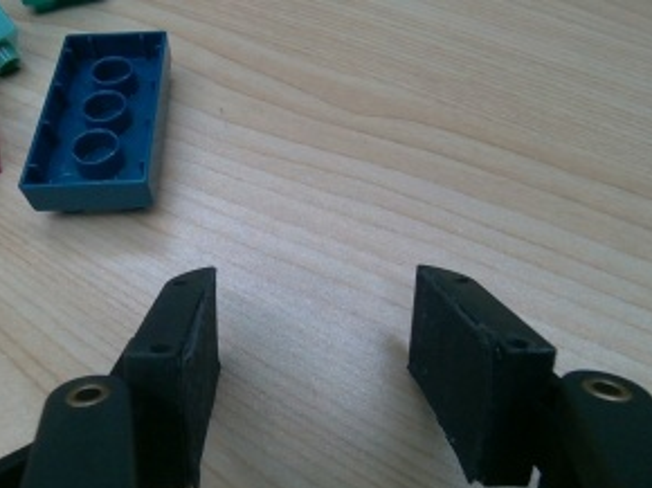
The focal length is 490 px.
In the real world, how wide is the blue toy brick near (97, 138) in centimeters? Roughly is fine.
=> 3
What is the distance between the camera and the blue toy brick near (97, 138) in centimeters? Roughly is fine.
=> 13
